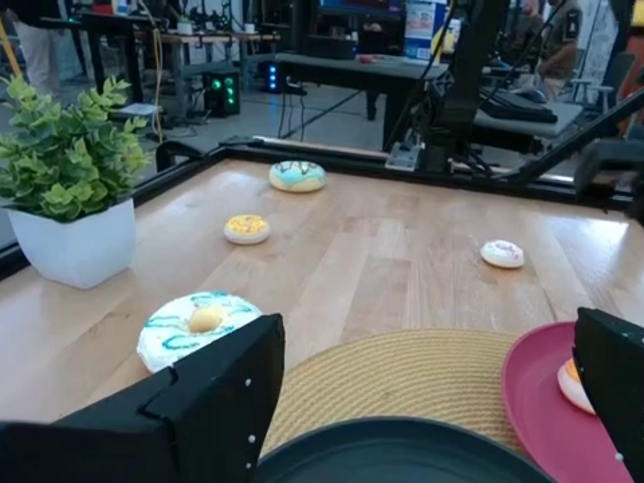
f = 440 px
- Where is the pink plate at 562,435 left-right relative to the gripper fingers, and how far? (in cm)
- It comes to 10.4 cm to the right.
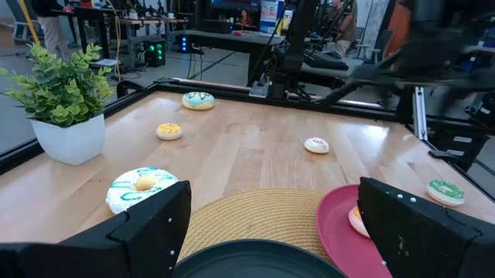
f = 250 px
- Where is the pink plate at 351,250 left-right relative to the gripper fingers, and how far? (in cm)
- It comes to 10.4 cm to the right.
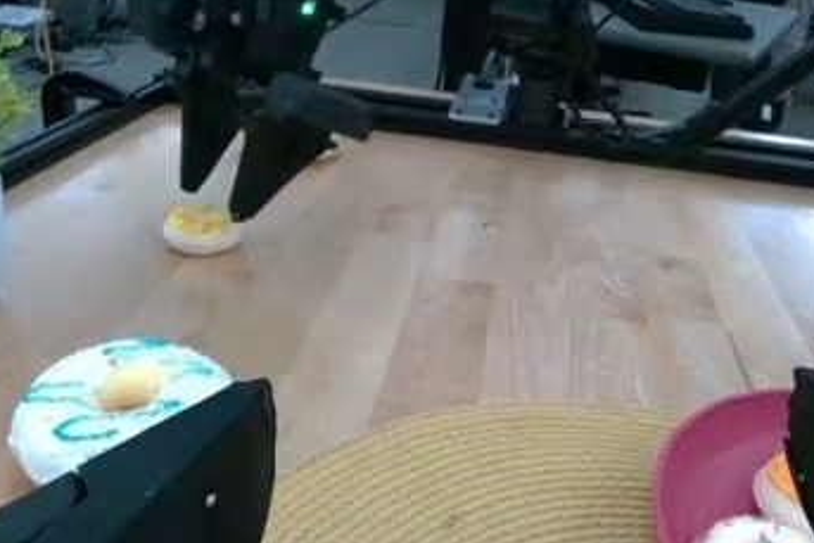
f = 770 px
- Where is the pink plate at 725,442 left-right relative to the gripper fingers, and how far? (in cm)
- It comes to 11.1 cm to the right.
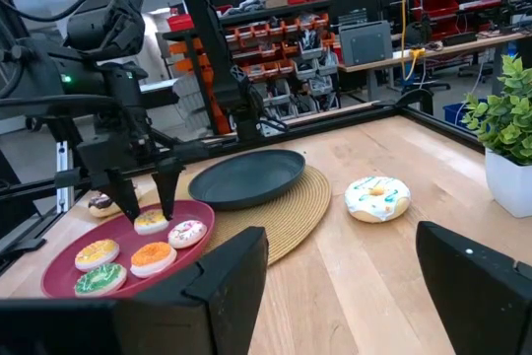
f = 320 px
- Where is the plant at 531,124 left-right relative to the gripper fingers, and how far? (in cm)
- It comes to 20.2 cm to the right.
